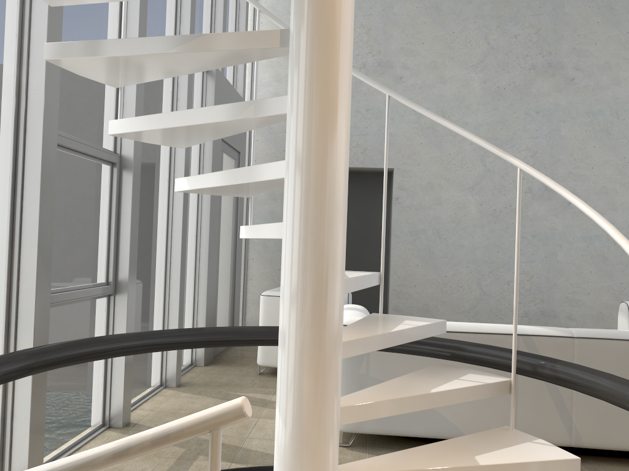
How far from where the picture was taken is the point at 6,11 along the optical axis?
2.24 m

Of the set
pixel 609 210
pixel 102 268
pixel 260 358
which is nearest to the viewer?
pixel 102 268

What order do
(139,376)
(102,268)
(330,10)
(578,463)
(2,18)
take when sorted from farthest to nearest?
(139,376), (102,268), (2,18), (578,463), (330,10)

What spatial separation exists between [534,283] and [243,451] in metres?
4.76

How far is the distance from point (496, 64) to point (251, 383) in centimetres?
484

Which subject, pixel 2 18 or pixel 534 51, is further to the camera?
pixel 534 51

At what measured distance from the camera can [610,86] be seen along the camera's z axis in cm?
651

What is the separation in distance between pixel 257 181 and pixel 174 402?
2.40 meters

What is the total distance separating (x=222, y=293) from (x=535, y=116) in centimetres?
427

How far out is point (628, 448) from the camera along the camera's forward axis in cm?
287

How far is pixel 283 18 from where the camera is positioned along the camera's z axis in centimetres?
688

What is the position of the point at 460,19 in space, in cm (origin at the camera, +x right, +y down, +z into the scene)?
(179, -265, 668)

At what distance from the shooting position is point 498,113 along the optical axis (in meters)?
6.62

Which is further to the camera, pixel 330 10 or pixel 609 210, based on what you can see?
pixel 609 210

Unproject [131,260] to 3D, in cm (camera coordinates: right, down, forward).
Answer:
(-109, 15, 325)

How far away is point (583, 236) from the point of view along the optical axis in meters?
6.51

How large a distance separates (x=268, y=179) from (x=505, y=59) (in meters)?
5.71

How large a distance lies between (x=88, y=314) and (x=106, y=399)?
57cm

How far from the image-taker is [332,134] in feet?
5.31

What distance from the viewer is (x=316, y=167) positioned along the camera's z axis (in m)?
1.61

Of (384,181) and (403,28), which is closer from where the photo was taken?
(384,181)

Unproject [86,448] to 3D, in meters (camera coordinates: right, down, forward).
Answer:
(-1.21, 1.13, 2.89)

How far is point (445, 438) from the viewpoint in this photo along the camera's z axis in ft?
9.71
